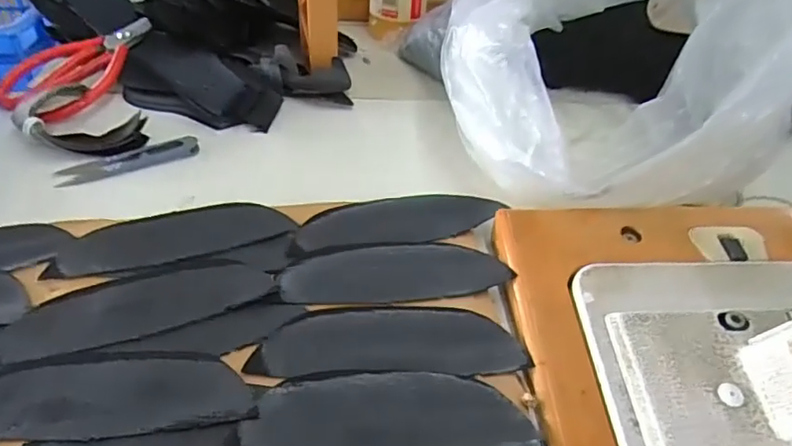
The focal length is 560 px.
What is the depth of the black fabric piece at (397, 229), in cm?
38.6
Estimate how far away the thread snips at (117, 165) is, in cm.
43.0
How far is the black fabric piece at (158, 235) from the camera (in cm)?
36.7
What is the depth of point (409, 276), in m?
0.34
